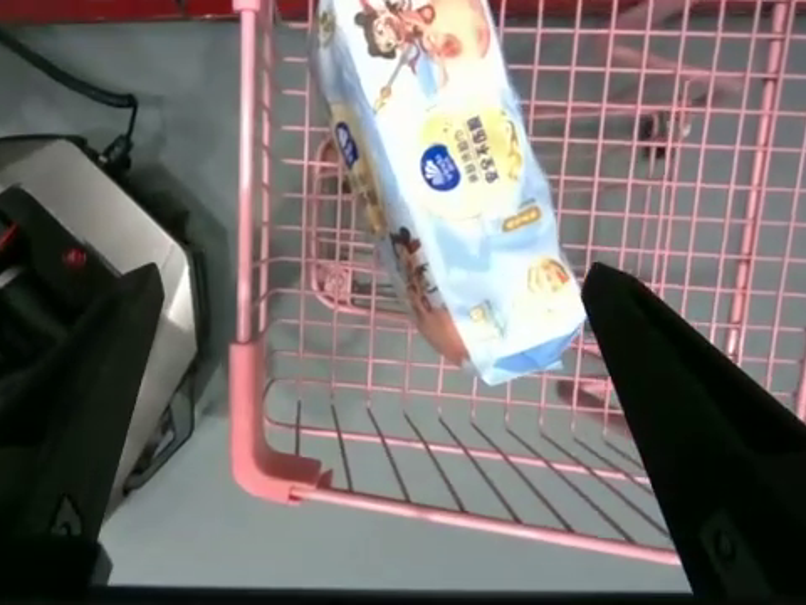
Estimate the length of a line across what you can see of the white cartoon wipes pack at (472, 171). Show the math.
True size ≈ 9.6 cm
Endpoints: (367, 208), (532, 151)
Apparent size = √((532 - 367)² + (208 - 151)²) = 175 px
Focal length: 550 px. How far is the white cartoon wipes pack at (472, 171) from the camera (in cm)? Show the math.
Depth = focal length · true size / apparent size = 550 · 9.6 / 175 = 30.2 cm
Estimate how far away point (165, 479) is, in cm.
106.4
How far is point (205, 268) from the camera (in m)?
0.977
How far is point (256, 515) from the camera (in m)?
1.067
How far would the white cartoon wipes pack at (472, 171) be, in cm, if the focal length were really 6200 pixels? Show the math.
Depth = focal length · true size / apparent size = 6200 · 9.6 / 175 = 340.1 cm
